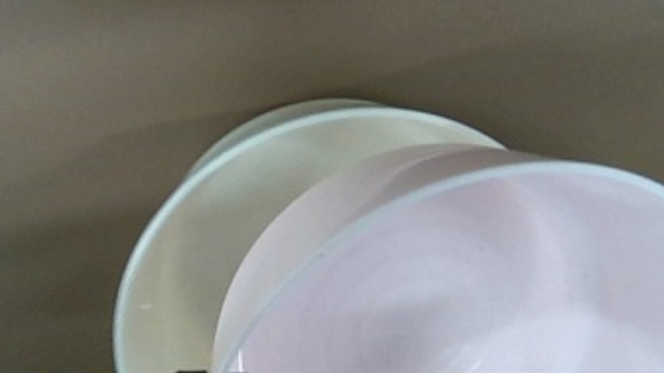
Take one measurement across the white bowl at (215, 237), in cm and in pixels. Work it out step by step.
Physical size ≈ 10.9 cm
Opposite edges: (112, 350), (399, 109)
Size in the image = √((399 - 112)² + (350 - 109)²) = 375 px
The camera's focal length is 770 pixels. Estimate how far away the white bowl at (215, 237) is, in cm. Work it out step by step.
Depth = focal length × physical size / size in the image = 770 × 10.9 / 375 = 22.4 cm
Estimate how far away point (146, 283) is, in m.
0.23
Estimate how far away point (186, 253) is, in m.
0.23
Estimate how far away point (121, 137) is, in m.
0.22
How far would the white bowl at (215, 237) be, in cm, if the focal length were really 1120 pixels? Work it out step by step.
Depth = focal length × physical size / size in the image = 1120 × 10.9 / 375 = 32.6 cm
